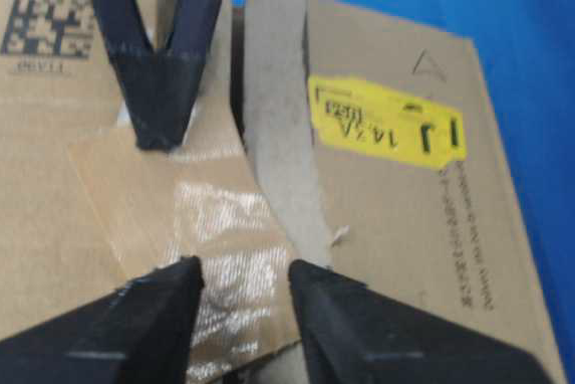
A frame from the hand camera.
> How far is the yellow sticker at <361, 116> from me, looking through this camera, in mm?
Roughly 232 mm.
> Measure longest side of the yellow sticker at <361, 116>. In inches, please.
It's about 2.4 in long.
